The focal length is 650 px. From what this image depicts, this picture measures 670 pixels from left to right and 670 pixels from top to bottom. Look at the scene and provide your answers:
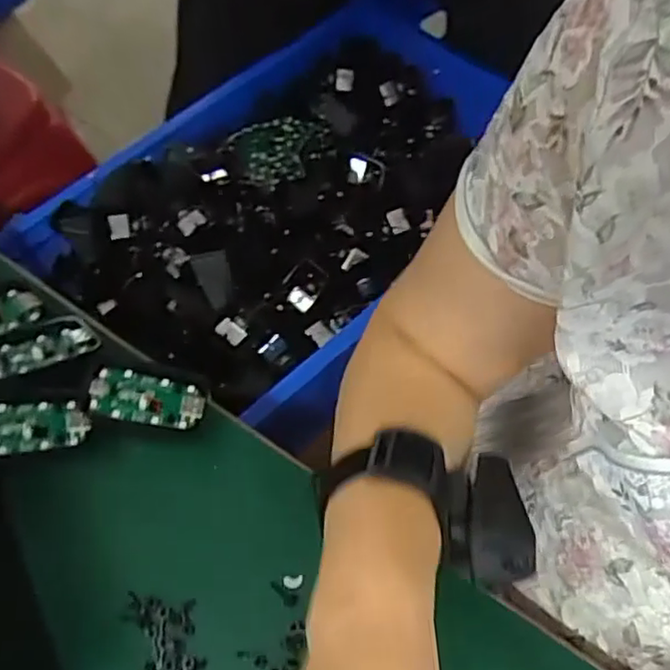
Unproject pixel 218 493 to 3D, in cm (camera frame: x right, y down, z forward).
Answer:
(-6.7, 9.5, 36.9)

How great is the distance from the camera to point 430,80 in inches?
34.25

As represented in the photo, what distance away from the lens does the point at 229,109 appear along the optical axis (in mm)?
845

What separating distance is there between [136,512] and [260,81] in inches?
24.73

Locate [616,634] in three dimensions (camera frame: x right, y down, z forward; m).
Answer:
(0.157, 0.168, 0.337)

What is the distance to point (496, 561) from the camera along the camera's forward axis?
26.7 cm

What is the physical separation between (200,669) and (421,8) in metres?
0.910

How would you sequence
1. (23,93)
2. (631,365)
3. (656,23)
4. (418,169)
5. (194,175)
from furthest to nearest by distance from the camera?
(23,93), (418,169), (194,175), (631,365), (656,23)

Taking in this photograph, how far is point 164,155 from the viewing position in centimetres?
78.8

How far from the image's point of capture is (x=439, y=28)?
95.0 centimetres

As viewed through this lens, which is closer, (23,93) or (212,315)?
(212,315)

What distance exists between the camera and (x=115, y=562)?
35.2cm

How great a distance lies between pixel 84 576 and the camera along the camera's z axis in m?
0.350

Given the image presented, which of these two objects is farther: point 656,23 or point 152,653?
point 152,653

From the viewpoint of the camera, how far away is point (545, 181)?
0.791 feet

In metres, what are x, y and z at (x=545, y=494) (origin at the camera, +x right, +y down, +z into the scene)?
(0.127, 0.098, 0.375)

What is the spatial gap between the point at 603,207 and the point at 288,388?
0.436 metres

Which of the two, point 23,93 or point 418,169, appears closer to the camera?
point 418,169

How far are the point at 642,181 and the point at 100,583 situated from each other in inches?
12.73

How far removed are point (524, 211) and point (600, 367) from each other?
69 millimetres

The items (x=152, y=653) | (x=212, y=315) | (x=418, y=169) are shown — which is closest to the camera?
(x=152, y=653)

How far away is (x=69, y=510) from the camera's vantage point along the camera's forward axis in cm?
36.6

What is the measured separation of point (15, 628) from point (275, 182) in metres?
0.570
